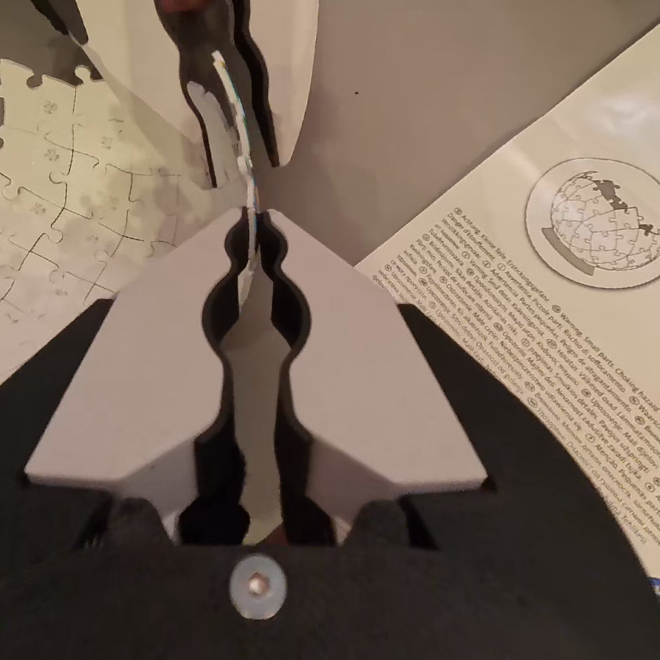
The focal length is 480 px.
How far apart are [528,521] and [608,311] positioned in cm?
14.2

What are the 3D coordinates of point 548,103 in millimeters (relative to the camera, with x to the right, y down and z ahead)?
(84, -91, 191)

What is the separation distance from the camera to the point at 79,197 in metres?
0.176

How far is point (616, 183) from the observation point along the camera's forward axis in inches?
7.42

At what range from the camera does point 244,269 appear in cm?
14.0

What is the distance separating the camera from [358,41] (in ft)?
0.646

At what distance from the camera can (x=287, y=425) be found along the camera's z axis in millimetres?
75

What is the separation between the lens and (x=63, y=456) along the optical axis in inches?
2.55

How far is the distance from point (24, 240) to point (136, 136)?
0.201 feet

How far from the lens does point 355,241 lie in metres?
0.194

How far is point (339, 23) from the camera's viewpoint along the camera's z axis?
0.197 metres

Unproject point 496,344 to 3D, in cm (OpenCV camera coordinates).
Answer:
(5.8, 0.2, 19.0)

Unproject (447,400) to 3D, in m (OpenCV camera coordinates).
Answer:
(0.017, 0.010, 0.082)

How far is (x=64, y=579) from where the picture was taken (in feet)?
0.166

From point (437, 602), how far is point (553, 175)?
0.176 meters
